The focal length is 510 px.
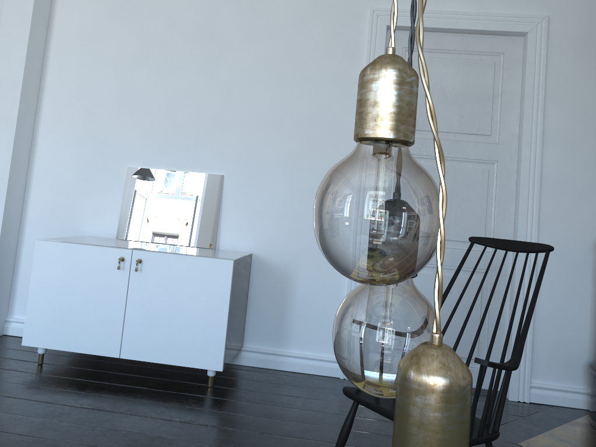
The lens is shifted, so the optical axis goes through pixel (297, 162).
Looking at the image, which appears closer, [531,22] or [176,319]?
[176,319]

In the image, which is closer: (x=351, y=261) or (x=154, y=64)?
(x=351, y=261)

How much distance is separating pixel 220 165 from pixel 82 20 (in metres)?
1.51

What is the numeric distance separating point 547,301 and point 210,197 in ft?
7.47

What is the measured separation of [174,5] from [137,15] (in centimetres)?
28

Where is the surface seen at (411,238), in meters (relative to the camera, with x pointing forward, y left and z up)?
(0.26, -0.06, -0.04)

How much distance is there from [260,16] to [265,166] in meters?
1.06

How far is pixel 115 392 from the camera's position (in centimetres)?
272

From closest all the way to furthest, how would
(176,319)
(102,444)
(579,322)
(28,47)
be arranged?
1. (102,444)
2. (176,319)
3. (579,322)
4. (28,47)

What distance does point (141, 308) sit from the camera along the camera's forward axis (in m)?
2.93

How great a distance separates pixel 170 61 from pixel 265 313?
73.8 inches

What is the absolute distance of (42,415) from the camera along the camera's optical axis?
93.3 inches

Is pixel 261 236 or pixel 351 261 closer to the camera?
pixel 351 261

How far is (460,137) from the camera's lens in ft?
11.3

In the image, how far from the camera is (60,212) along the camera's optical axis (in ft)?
11.9

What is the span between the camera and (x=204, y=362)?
286cm

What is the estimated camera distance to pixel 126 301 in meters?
2.94

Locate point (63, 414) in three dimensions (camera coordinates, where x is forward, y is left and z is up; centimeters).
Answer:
(240, 110, -118)

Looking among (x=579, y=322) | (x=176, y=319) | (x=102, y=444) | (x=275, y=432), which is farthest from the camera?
(x=579, y=322)

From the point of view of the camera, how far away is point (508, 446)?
250 centimetres

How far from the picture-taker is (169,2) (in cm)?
370

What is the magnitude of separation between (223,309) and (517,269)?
1844 mm

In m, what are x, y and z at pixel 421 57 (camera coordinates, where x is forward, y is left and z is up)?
(0.27, -0.06, 0.05)
